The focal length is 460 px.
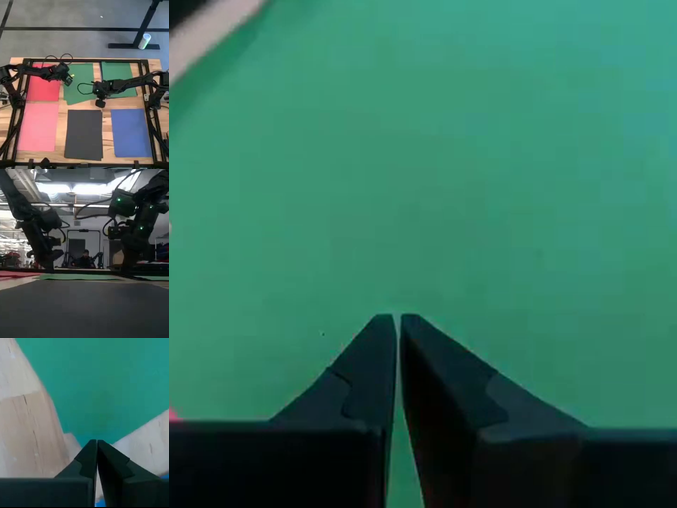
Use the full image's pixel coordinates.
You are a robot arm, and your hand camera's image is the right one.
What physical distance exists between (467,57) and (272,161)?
2.58 inches

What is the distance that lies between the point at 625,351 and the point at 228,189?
114mm

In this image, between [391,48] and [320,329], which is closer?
[320,329]

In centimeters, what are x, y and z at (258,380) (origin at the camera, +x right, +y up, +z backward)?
(-4.3, -3.3, -11.4)

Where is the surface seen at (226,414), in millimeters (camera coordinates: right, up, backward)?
(-51, -42, -112)

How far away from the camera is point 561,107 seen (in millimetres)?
136

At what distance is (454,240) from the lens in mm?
125

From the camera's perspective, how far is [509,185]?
0.130m

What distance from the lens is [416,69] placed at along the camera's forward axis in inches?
5.42

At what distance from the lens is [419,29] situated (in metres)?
0.141

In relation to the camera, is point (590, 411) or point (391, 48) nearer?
point (590, 411)

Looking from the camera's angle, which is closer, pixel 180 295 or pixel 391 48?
pixel 180 295

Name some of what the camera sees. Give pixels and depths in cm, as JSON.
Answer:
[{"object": "tilted green sheet", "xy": [508, 168], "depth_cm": 13.1}]

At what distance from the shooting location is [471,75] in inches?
5.42

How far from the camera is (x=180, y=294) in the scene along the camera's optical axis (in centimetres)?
11.8

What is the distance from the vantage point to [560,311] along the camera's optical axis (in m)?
0.122

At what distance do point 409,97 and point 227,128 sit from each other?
55 mm
